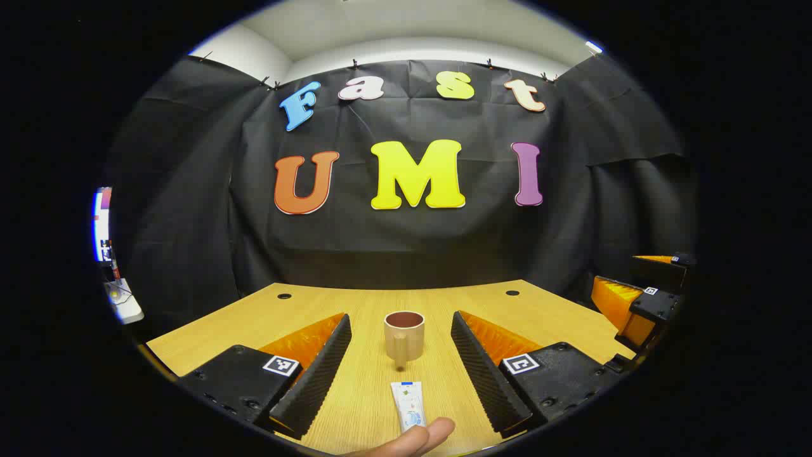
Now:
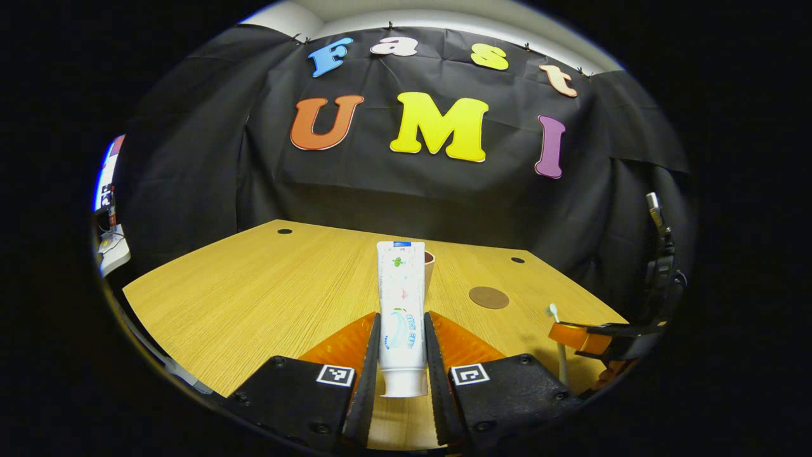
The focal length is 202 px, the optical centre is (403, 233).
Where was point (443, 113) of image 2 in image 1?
[417, 161]
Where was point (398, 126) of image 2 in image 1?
[375, 182]
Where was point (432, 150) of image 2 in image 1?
[413, 202]
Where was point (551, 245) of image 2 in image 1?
[544, 270]
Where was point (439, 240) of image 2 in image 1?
[433, 288]
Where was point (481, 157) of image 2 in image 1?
[461, 202]
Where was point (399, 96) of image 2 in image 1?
[373, 148]
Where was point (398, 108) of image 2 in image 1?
[373, 162]
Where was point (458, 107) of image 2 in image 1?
[432, 152]
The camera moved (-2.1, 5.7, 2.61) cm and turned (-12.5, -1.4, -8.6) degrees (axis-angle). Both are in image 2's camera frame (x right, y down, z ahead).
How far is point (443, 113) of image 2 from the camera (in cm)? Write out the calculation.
Match in image 1: (417, 161)
Lens distortion: too large to triangulate
Depth ~ 59.7 cm
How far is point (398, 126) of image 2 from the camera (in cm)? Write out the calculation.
Match in image 1: (375, 182)
Lens distortion: too large to triangulate
Depth ~ 62.9 cm
